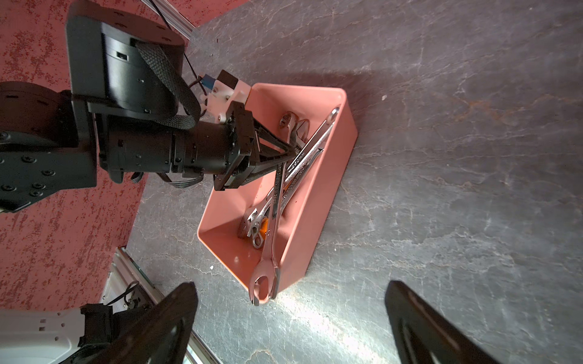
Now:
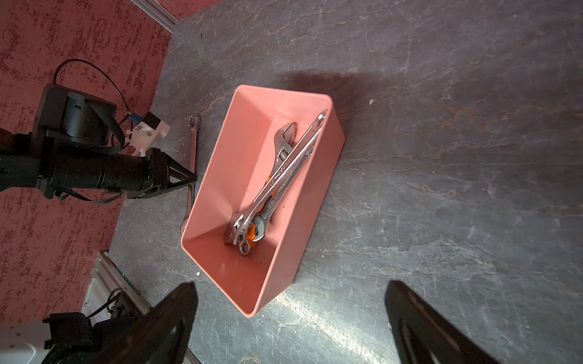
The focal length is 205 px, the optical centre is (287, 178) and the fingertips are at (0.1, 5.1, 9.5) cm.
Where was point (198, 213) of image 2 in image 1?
[213, 207]
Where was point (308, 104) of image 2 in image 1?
[322, 99]
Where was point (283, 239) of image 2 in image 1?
[295, 232]
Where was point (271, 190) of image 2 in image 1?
[284, 184]
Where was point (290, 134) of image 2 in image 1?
[303, 131]
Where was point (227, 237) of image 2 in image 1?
[240, 230]
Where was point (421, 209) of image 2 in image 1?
[435, 202]
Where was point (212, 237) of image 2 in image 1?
[226, 230]
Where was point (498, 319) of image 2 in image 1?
[517, 312]
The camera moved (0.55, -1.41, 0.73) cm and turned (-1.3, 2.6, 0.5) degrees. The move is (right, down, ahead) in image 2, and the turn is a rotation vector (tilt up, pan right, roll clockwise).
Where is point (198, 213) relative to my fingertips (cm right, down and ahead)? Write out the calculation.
Same point in image 1: (213, 207)
Lens distortion: small
Corrected for the turn = (213, 207) rotated by (1.3, -2.6, -0.5) degrees = (203, 203)
Disparity in y = 203 − 213 = -10 px
Pixels from centre = 203 − 178 = 25 px
Depth = (focal length × move down − pixels from centre × move ahead) / disparity = (205 × (-1.41) − 25 × 0.73) / (-10) = (-289.05 − 18.25) / (-10) = -307.3 / (-10) = 30.7 cm
Right of the camera ≈ -13.5 cm
Down from the camera ≈ 4.9 cm
Offset = (right, down, depth) − fingertips = (-13.5, 4.9, 30.7) − (0.1, 5.1, 9.5) = (-13.6, -0.2, 21.2) cm
Is that point where the fingertips would close? no
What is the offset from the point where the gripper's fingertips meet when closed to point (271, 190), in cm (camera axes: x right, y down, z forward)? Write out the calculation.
Same point in image 1: (284, 184)
Lens distortion: small, but non-square pixels can throw off triangulation
Estimated depth ≈ 29.2 cm
Right of the camera ≈ -2.3 cm
Down from the camera ≈ 1.5 cm
Offset = (right, down, depth) − fingertips = (-2.3, 1.5, 29.2) − (0.1, 5.1, 9.5) = (-2.4, -3.6, 19.7) cm
Is that point where the fingertips would close? no
